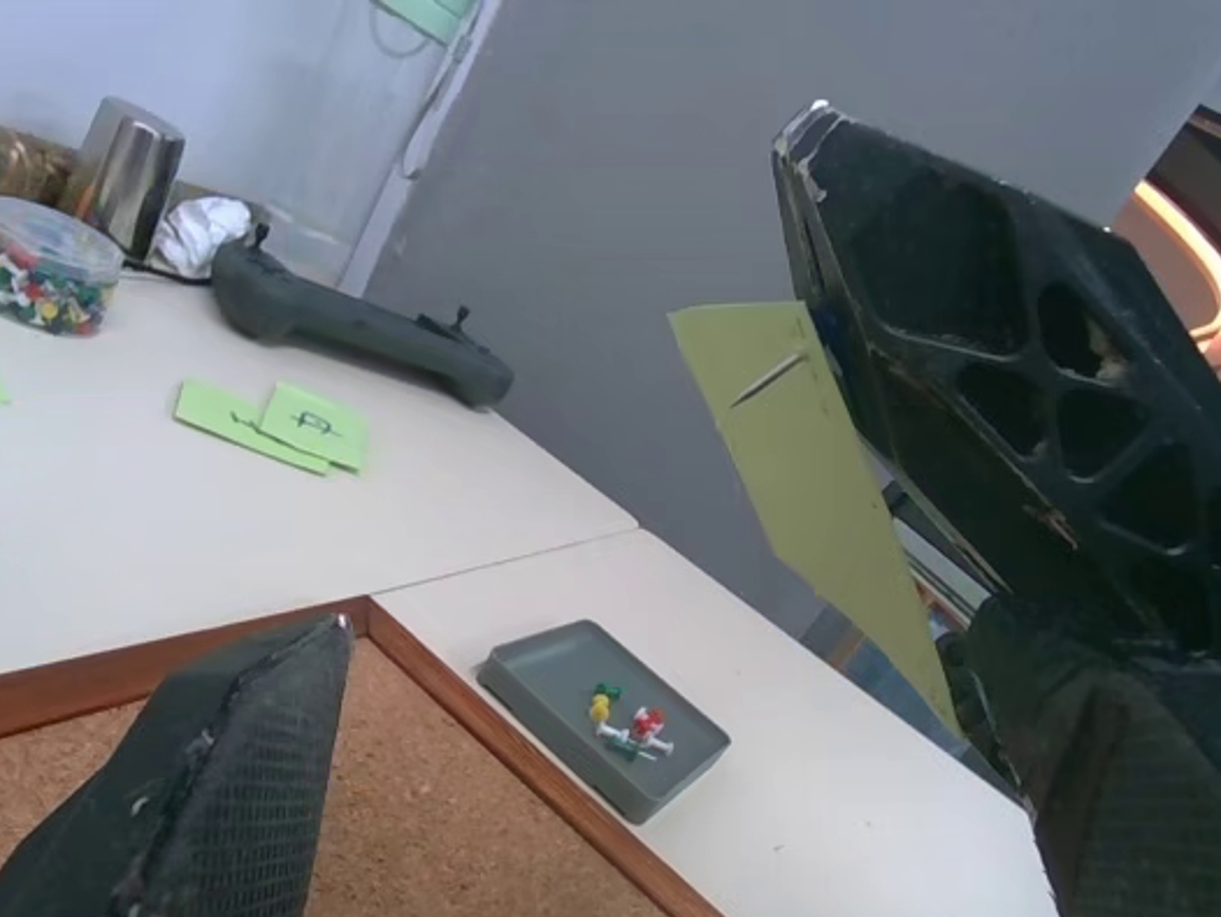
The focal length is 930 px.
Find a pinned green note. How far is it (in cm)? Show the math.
Pixel: (321, 428)
Opposite edges: (267, 404), (365, 445)
Size in pixels = √((365 − 267)² + (445 − 404)²) = 106 px
Actual size ≈ 5.7 cm
Depth = focal length × actual size / size in pixels = 930 × 5.7 / 106 = 50.0 cm
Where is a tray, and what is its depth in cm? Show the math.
Pixel: (542, 674)
Opposite edges: (520, 640), (688, 786)
Size in pixels = √((688 − 520)² + (786 − 640)²) = 223 px
Actual size ≈ 9.3 cm
Depth = focal length × actual size / size in pixels = 930 × 9.3 / 223 = 38.8 cm
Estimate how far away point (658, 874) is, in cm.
29.6
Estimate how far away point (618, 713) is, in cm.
39.6
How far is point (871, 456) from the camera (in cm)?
9.5
